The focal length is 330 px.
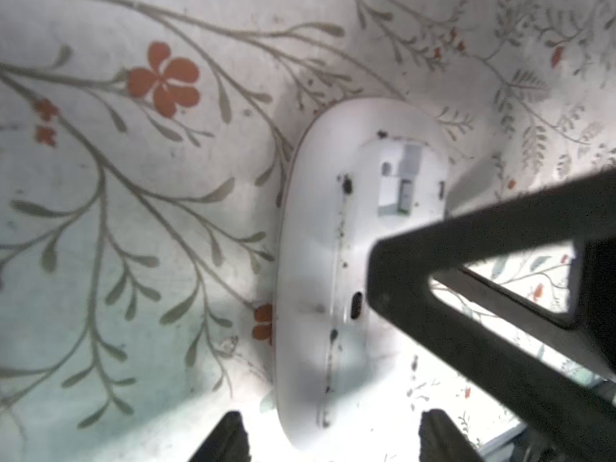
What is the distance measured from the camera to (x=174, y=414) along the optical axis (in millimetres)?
103

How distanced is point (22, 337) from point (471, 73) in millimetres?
161

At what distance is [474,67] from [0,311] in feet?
0.534

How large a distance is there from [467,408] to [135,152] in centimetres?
21.6

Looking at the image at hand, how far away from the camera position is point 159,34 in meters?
0.079

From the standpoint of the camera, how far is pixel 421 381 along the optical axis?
16.3 centimetres

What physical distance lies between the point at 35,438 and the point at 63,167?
2.51 inches

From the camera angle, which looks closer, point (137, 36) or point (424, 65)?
point (137, 36)

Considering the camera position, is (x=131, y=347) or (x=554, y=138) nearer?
(x=131, y=347)

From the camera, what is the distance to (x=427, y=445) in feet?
0.278

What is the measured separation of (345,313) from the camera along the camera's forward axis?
99 mm

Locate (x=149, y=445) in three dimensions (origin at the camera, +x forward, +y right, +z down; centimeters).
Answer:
(10.1, -4.7, 6.0)

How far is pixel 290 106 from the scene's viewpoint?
0.097 m

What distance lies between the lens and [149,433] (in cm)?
10.0

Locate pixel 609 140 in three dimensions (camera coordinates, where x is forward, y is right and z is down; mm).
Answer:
(204, 196, -55)

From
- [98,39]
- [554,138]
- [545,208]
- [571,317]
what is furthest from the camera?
[554,138]

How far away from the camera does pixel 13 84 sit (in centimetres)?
7.0

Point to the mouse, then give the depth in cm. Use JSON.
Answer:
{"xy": [334, 260], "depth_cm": 9.4}
